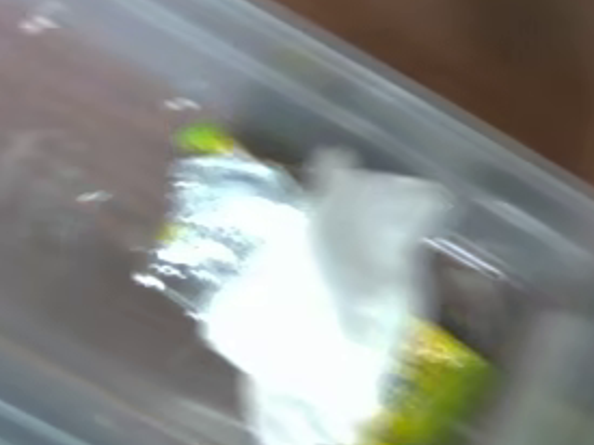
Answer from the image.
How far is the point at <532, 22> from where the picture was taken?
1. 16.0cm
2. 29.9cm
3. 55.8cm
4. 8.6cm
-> 2.
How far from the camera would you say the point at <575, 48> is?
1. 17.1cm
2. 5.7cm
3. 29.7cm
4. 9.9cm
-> 3.
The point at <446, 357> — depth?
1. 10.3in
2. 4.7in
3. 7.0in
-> 1.
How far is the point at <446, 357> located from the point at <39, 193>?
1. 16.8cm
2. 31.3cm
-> 1.
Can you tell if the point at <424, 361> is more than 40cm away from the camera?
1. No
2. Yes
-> 1.
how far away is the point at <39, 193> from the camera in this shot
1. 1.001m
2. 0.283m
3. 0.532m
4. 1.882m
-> 2.
